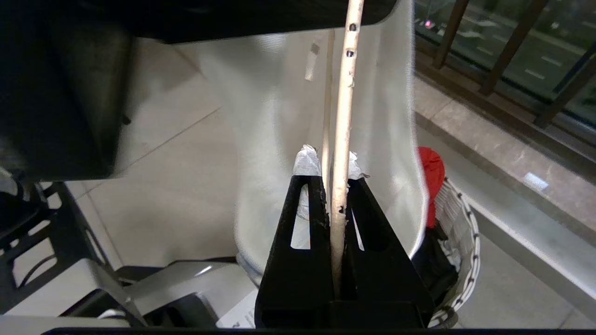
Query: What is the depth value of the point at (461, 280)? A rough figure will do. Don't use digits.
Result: Fifty centimetres.
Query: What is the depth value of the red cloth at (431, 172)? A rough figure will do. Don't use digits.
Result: Fifty-six centimetres.
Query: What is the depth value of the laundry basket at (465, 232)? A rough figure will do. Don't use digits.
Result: Fifty-four centimetres.
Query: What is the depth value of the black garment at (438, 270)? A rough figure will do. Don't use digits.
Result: Fifty-one centimetres.
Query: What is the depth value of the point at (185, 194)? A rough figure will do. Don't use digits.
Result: One hundred eight centimetres.
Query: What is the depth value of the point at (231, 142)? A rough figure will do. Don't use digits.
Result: One hundred fifteen centimetres.
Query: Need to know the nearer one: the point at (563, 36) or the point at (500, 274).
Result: The point at (563, 36).
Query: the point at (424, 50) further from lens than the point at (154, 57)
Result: Nope.
